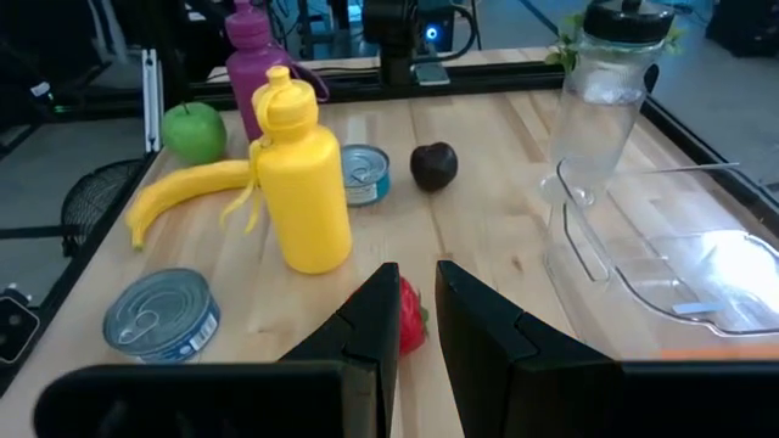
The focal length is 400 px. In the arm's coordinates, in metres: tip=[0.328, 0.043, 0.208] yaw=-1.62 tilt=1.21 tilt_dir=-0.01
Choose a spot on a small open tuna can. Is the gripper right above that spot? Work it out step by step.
Small open tuna can: pixel (364, 173)
Spot straight below the gripper: below the picture
Gap right in the picture ~ -0.057 m
Gap up in the picture ~ 0.315 m
Picture right, in the arm's axes = (cos(yaw), sin(yaw)) = (cos(-1.62), sin(-1.62)) = (-0.049, -0.999)
Picture up, in the arm's axes = (-sin(yaw), cos(yaw)) = (0.999, -0.049)
Move = gap right * picture right + gap up * picture up = -0.057 * (-0.049, -0.999) + 0.315 * (0.999, -0.049) = (0.317, 0.042) m
Target = tip + move = (0.328, 0.043) + (0.317, 0.042) = (0.645, 0.085) m
Distance to move = sqrt(0.317**2 + 0.042**2) = 0.320 m
Lined up (within 0.02 m)? 0.320 >= 0.02, so no
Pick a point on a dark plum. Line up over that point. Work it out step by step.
Dark plum: pixel (433, 164)
Spot straight below the gripper: below the picture
Gap right in the picture ~ 0.024 m
Gap up in the picture ~ 0.311 m
Picture right, in the arm's axes = (cos(yaw), sin(yaw)) = (cos(-1.62), sin(-1.62)) = (-0.049, -0.999)
Picture up, in the arm's axes = (-sin(yaw), cos(yaw)) = (0.999, -0.049)
Move = gap right * picture right + gap up * picture up = 0.024 * (-0.049, -0.999) + 0.311 * (0.999, -0.049) = (0.310, -0.039) m
Target = tip + move = (0.328, 0.043) + (0.310, -0.039) = (0.638, 0.004) m
Distance to move = sqrt(0.310**2 + (-0.039)**2) = 0.312 m
Lined up to begin with (within 0.02 m)? 0.312 >= 0.02, so no
